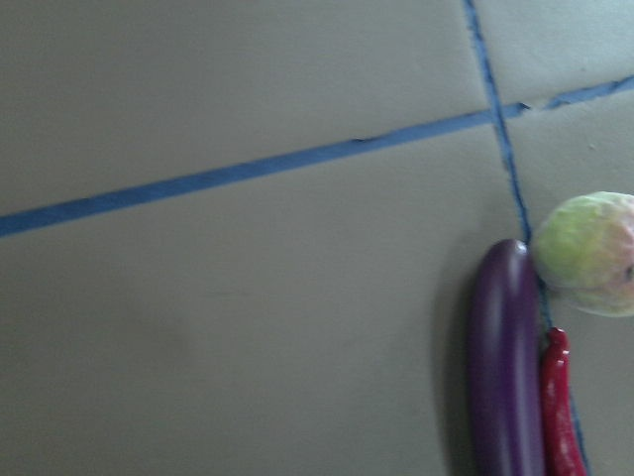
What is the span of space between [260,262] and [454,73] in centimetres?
18.6

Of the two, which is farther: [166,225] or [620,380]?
[620,380]

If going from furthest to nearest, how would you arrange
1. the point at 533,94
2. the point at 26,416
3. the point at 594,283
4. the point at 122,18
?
the point at 533,94
the point at 594,283
the point at 122,18
the point at 26,416

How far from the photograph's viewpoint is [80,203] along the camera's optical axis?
0.768 ft

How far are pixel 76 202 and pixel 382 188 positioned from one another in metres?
0.17

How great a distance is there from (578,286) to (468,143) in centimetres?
11.5

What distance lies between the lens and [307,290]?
270mm

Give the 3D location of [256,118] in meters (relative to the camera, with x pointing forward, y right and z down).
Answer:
(0.267, -0.036, -0.071)

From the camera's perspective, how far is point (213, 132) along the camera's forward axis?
10.18 inches

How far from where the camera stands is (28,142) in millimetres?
228

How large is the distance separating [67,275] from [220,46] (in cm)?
15.0

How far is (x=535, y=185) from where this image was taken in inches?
13.02

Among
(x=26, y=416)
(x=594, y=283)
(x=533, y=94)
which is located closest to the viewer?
(x=26, y=416)

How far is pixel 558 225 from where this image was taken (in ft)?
0.95

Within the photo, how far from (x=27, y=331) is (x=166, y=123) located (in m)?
0.13

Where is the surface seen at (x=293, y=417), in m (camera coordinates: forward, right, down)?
(0.262, -0.014, 0.101)

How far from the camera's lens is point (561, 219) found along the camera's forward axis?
29.0cm

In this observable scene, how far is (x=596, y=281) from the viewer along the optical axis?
10.69 inches

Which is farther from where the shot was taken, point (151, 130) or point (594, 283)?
point (594, 283)

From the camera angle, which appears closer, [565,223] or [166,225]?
[166,225]

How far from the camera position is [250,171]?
0.866 feet

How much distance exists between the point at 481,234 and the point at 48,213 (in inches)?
10.23

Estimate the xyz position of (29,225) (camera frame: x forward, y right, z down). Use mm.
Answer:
(226, -142, -7)
